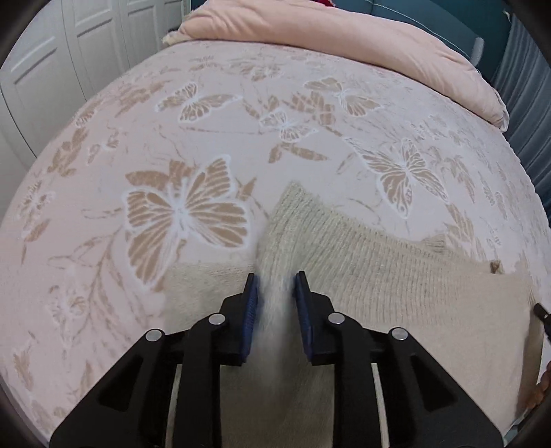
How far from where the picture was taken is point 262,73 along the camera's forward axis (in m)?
0.34

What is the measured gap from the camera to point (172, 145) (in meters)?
0.21

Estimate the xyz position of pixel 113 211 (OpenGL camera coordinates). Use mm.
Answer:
(-158, 12, -163)

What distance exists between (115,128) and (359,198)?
1.127 feet

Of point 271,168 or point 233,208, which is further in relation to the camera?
point 271,168

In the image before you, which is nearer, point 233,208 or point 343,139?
point 233,208

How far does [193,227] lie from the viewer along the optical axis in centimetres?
16.8

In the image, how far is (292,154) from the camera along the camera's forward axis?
0.22 meters

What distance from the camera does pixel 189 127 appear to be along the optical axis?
0.759 feet

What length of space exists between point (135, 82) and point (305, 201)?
0.46 meters

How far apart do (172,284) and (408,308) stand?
18.5 cm

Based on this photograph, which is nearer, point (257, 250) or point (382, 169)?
point (257, 250)

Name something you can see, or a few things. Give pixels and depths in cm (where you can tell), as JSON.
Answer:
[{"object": "rolled pink duvet", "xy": [344, 38]}, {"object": "cream knitted sweater", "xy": [362, 262], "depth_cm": 15.0}]

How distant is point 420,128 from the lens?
1.034ft

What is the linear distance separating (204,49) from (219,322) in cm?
66.9

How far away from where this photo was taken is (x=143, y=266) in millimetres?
144

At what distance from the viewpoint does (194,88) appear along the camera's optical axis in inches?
11.30

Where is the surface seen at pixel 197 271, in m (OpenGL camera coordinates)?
(-0.057, -0.036, -0.148)
